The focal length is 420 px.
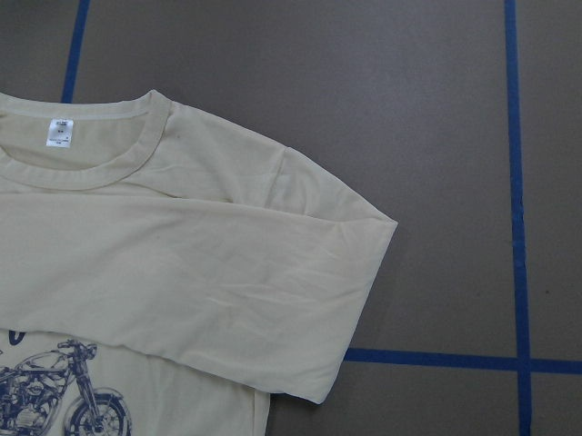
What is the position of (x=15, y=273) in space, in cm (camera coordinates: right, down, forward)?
(-22.9, 4.8, 34.8)

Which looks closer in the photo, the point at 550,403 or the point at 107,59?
the point at 550,403

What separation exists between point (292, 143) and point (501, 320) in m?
0.22

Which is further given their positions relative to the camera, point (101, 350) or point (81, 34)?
point (81, 34)

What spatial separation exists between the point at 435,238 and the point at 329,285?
0.10 metres

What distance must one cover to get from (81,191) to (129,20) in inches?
6.65

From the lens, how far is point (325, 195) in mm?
352

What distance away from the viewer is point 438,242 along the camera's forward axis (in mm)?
344

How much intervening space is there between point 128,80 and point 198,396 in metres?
0.28

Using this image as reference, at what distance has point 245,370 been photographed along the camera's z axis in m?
0.32

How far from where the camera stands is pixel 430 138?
362 millimetres

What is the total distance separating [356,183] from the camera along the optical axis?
0.36m

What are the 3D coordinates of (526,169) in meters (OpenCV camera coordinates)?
(0.198, -0.040, 0.354)

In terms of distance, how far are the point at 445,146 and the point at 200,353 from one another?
264 mm

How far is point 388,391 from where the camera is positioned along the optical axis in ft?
1.06

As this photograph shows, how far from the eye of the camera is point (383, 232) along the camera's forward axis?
33.5 cm

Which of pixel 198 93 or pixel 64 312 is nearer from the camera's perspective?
pixel 64 312

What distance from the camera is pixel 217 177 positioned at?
36.0cm

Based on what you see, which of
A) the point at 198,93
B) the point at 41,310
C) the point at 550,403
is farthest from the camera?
the point at 198,93

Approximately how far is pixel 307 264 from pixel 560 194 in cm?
21.8

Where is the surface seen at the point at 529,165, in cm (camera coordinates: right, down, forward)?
(20.0, -4.3, 35.5)

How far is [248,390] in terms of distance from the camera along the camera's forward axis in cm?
32.4

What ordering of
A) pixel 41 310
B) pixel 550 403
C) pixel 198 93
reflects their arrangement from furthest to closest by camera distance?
pixel 198 93 > pixel 41 310 > pixel 550 403
